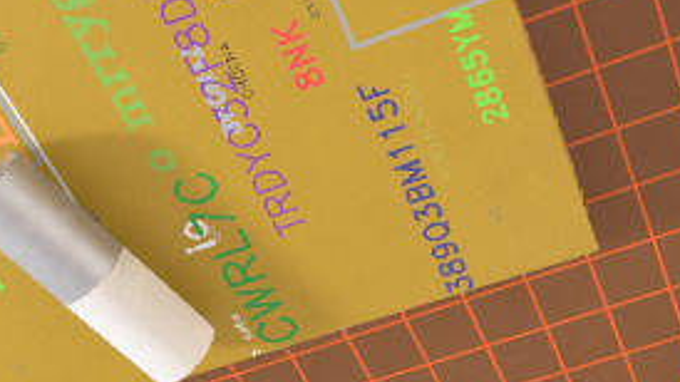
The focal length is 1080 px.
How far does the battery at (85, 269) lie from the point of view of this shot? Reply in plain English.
10.7in.
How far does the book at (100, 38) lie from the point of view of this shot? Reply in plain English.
10.2in.
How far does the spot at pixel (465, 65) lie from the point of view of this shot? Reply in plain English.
10.2in.
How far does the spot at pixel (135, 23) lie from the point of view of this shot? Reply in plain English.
10.1in.
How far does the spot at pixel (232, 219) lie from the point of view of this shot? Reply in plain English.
11.2in.
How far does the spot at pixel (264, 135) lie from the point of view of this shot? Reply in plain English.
10.7in.
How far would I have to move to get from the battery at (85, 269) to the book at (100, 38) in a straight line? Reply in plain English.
Close to 2.2in.
